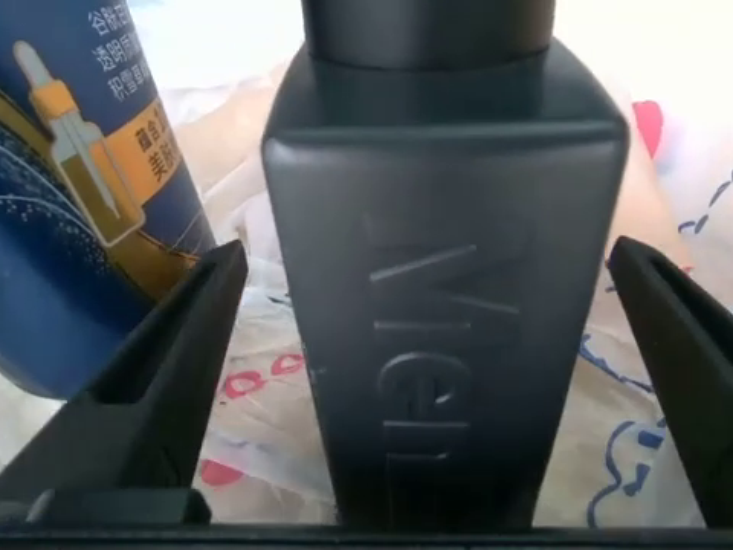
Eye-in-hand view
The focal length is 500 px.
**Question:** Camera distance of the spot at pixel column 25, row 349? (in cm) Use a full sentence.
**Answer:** From the viewpoint of this photo, the spot at pixel column 25, row 349 is 10.8 cm away.

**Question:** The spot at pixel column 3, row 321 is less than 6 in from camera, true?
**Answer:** yes

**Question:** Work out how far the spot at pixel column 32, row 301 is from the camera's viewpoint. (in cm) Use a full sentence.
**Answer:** The spot at pixel column 32, row 301 appears at a camera distance of 10.2 cm.

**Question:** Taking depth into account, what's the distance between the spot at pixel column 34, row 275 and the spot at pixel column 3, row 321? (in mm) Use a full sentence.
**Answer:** The Euclidean distance from the spot at pixel column 34, row 275 to the spot at pixel column 3, row 321 measures 12 mm.

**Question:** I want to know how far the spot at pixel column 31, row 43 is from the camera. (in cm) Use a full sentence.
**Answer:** Along the camera's viewing axis, the spot at pixel column 31, row 43 is 9.1 cm out.

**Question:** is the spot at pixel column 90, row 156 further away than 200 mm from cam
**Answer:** no

